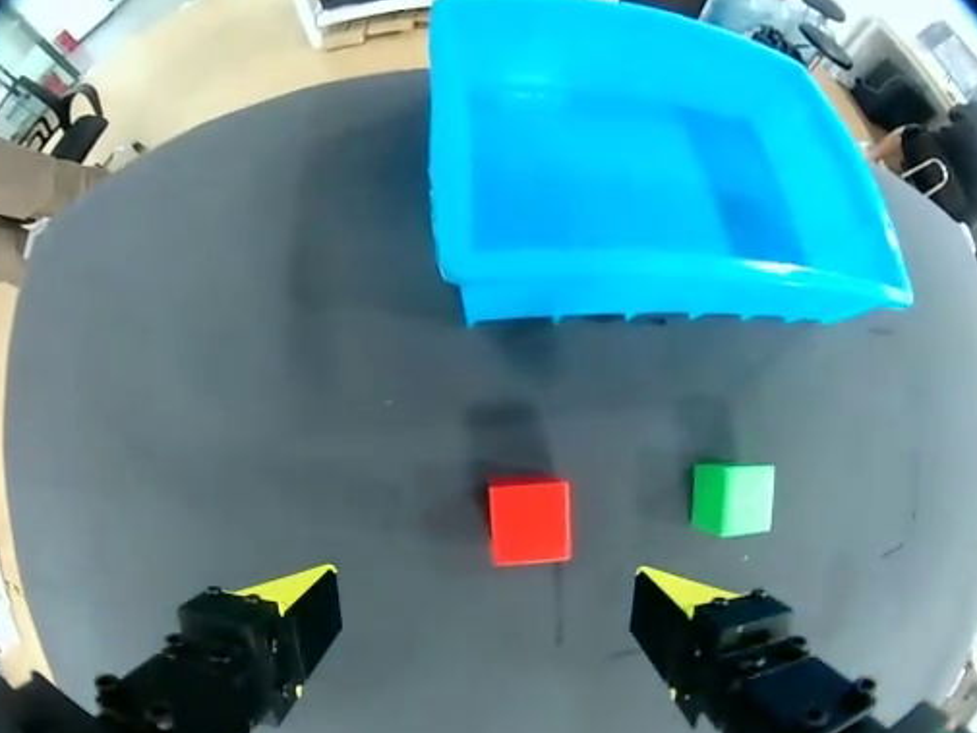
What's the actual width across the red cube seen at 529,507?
Maybe 2.9 cm.
